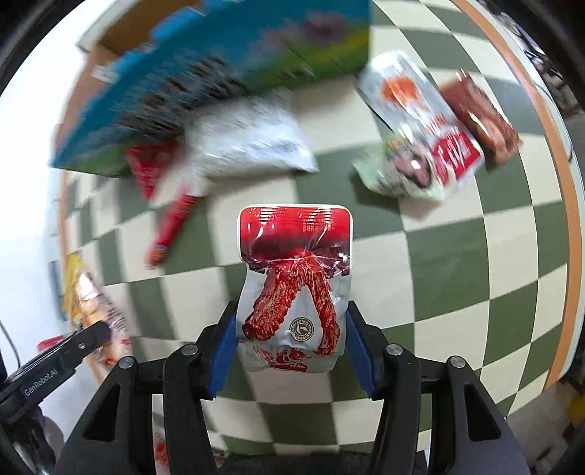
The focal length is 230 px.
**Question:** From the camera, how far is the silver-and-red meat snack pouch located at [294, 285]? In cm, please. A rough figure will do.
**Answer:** about 11 cm

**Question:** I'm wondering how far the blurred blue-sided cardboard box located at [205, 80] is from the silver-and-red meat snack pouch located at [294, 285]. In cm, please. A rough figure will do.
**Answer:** about 16 cm

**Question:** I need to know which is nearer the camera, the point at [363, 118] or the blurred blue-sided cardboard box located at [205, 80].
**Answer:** the blurred blue-sided cardboard box located at [205, 80]

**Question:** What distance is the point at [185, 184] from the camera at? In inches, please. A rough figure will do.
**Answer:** about 8 in

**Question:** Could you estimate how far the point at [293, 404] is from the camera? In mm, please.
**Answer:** about 194 mm

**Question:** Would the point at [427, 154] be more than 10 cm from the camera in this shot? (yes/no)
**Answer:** yes

